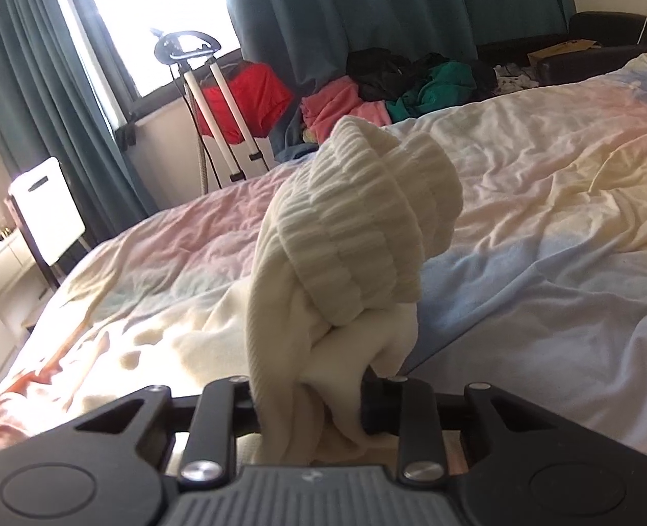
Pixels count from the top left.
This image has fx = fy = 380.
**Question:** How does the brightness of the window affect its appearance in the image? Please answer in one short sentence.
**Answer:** The window is overexposed and appears almost entirely white.

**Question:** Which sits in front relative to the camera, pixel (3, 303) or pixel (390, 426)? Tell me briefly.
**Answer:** Looks like pixel (390, 426).

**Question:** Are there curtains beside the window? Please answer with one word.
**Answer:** Yes

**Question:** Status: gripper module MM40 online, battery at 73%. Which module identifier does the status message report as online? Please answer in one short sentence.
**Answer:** The status message reports that module MM40 is online.

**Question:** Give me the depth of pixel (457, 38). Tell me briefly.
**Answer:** The depth is 141.5cm.

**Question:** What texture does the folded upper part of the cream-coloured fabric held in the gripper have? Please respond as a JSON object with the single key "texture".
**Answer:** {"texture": "ribbed"}

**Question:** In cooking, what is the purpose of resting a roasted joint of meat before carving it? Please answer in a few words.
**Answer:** To help it retain its juices

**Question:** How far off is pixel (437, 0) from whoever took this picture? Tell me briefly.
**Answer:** It's roughly 133.6cm from the lens.

